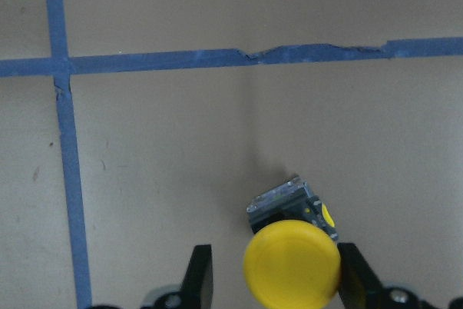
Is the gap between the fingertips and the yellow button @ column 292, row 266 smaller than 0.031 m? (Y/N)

Y

